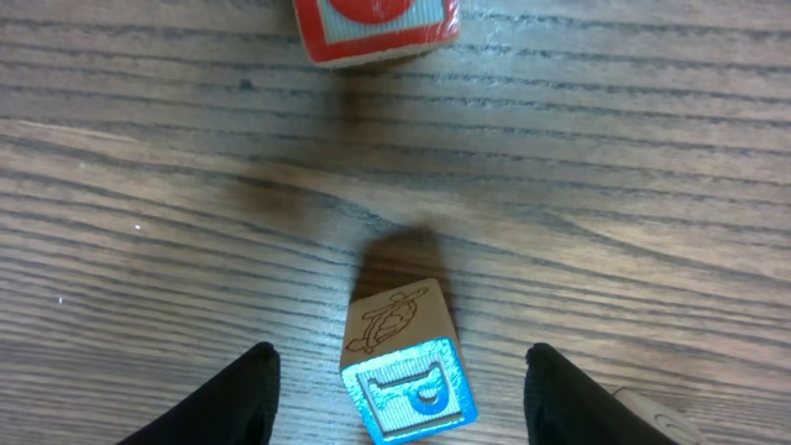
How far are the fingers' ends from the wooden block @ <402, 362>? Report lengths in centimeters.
0.5 cm

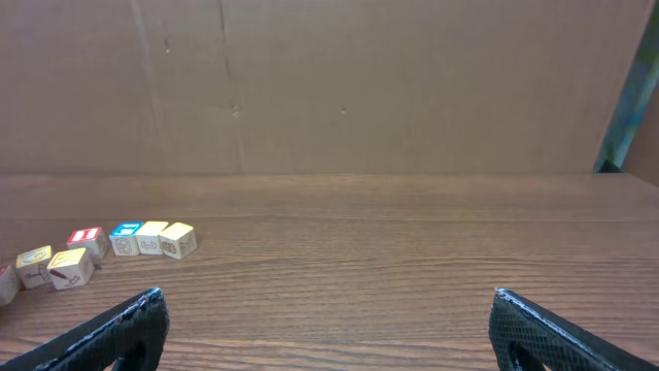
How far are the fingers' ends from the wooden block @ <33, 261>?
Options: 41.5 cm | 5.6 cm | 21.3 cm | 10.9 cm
41.5 cm

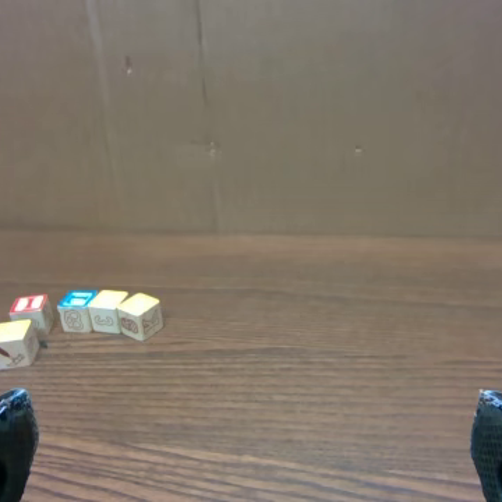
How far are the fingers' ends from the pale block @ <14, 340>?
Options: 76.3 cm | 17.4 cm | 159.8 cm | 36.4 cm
36.4 cm

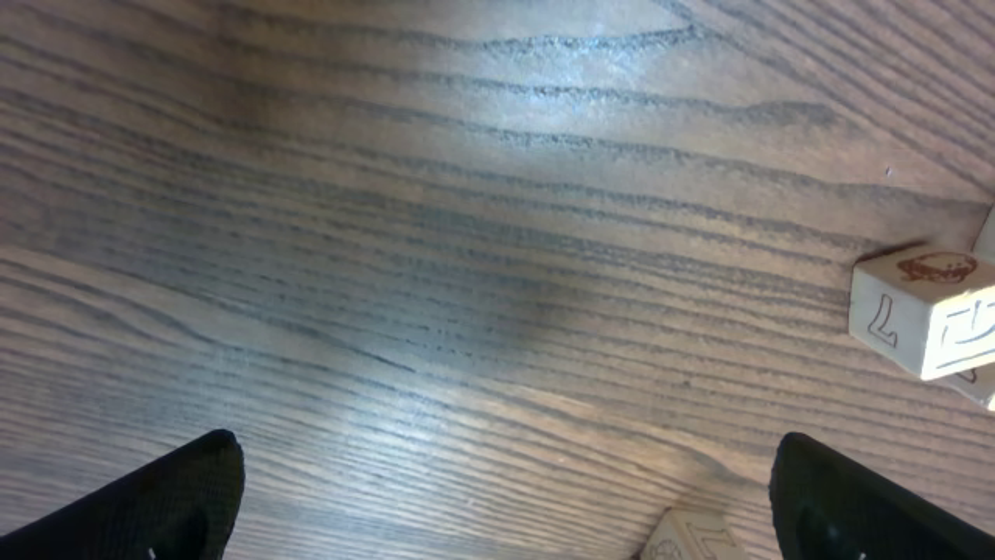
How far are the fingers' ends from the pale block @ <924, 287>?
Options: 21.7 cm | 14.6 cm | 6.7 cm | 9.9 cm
14.6 cm

